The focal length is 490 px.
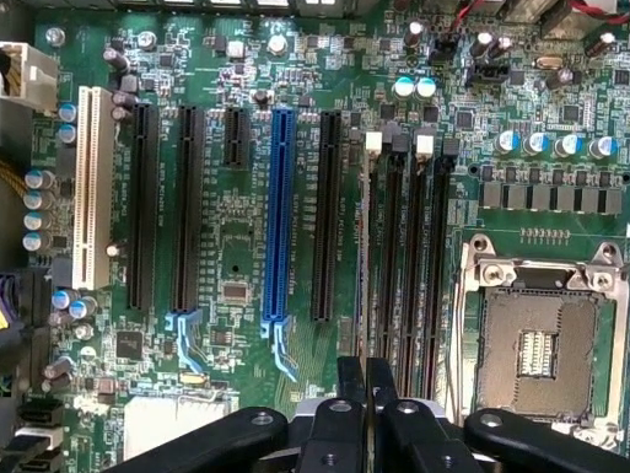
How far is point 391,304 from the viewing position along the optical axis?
212 millimetres

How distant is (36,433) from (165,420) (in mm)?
60

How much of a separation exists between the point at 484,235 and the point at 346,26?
110 millimetres

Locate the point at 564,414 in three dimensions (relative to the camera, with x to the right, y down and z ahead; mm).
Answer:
(110, 79, 210)

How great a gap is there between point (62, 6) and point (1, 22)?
0.025m

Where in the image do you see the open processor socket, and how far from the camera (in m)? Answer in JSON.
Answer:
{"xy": [538, 348], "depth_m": 0.210}

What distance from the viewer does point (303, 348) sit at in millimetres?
218

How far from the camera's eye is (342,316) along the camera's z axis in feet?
0.709

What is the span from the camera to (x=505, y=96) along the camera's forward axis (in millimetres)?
208

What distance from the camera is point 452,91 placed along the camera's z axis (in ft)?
0.687

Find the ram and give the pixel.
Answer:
[365, 348]

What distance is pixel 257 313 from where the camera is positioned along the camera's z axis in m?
0.219

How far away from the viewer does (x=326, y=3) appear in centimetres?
19.7

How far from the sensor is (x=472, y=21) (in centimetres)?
20.7

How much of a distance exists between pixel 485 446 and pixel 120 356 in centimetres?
17.6

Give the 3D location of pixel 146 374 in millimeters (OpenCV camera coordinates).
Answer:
(-77, 63, 223)
